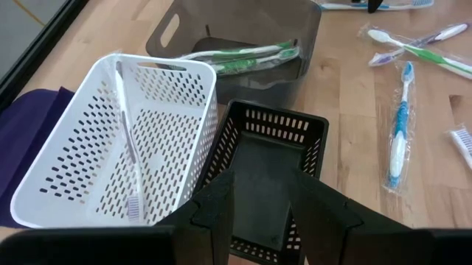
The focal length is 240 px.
Distance of the black bin at pixel (269, 165) from the lens? roughly 289 mm
tcp to the white bin at pixel (126, 140) along the approach axis, how far roughly 154 mm
Which direction, left or right, aligns the end effector with the black bin at pixel (269, 165)? right
Looking at the image, does the white bin at pixel (126, 140) sit to the right of the end effector? no
